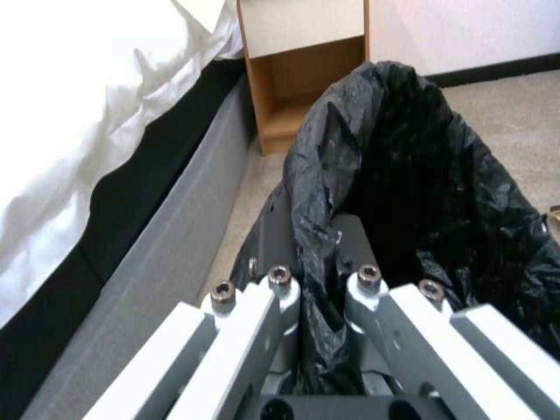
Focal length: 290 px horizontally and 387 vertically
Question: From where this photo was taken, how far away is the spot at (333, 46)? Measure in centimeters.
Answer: about 115.4 centimeters

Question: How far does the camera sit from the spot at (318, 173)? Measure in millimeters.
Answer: about 125 millimeters

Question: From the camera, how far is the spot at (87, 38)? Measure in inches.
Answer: about 14.5 inches

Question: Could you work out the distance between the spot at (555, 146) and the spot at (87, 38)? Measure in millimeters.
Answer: about 1099 millimeters

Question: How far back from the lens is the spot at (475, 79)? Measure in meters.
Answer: about 1.134 meters

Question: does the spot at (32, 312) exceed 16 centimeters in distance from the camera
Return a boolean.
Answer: true

